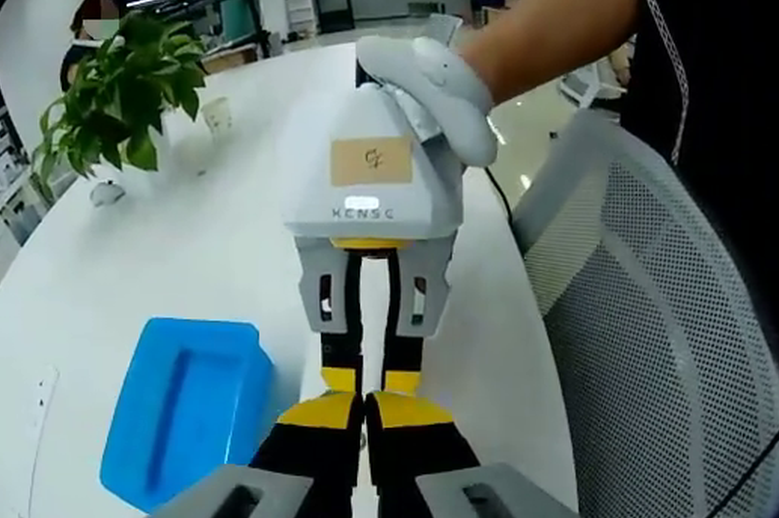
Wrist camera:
1. depth from camera for the tan label
Somewhere near 117 mm.
2. Depth estimate for the blue container, please.
243 mm, roughly.
3. Give an estimate of the overall length of the tan label.
That's around 31 mm.
